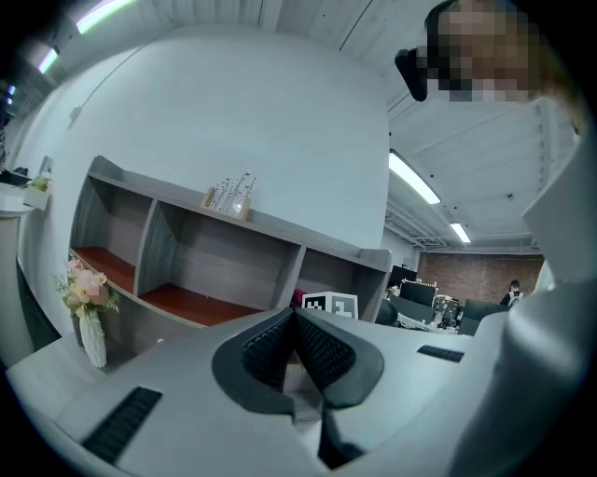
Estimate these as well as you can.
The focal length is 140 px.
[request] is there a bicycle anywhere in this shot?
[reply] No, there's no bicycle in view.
[request] How far back from the lens is point [408, 249], in metres?
[reply] About 3.990 m from the camera.
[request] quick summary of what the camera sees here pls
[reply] A fisheye view past a black-fingered gripper shows a grey shelving unit with reddish-brown panels against a white wall, flowers on the left, and an office area with a brick wall on the right.
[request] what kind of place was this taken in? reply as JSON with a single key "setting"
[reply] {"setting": "indoor office"}
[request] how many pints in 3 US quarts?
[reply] There are 6 US pints in 3 US quarts.
[request] Which object lies further away from the lens, point [412, 176] or the shelf at [187, 252]?
[reply] It would be point [412, 176].
